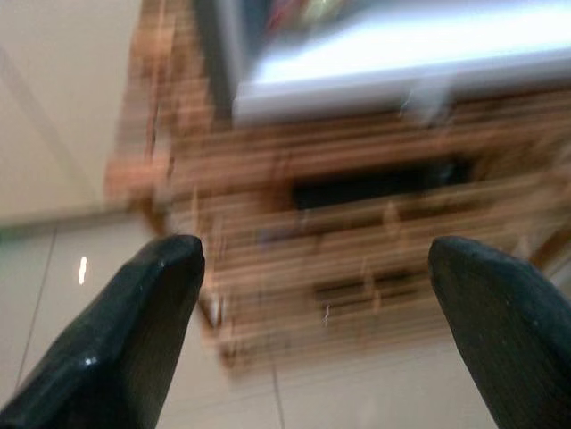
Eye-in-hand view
[request] In three-dimensional space, how far apart are the surface at x=304, y=105 and the surface at x=223, y=13?
[reply] 10.4 cm
[request] Next, the distance between the surface at x=398, y=362 and the surface at x=371, y=79.
[reply] 70.4 cm
[request] The surface at x=223, y=13 vs the surface at x=459, y=291: is the first one farther from the camera?
[reply] yes
